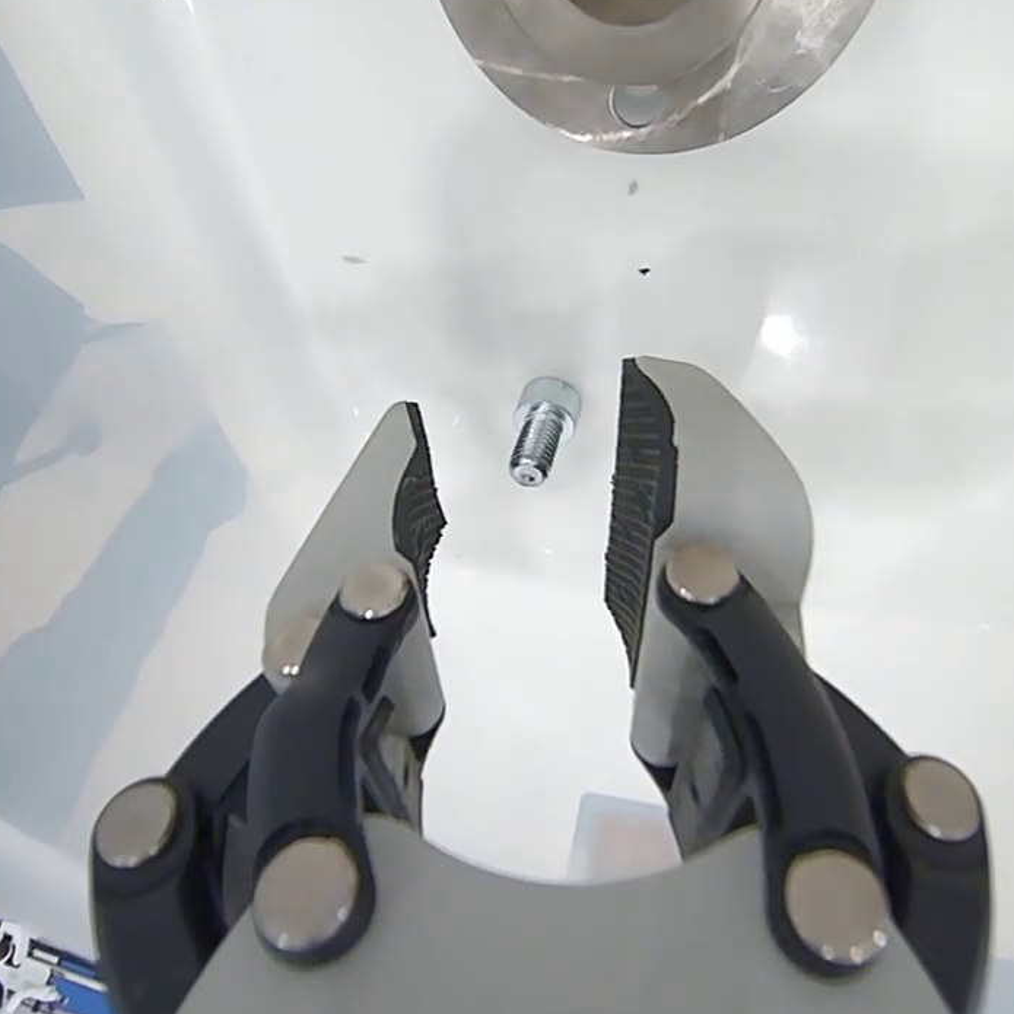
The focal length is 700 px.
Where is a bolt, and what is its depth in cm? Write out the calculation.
Pixel: (536, 439)
Opposite edges: (515, 482), (562, 379)
Span in pixels = sqrt((562 - 515)^2 + (482 - 379)^2) = 113 px
True span: about 2.3 cm
Depth = focal length * true span / span in pixels = 700 * 2.3 / 113 = 14.2 cm
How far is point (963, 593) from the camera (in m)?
0.16
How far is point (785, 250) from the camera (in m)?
0.11
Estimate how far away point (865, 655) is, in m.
0.18
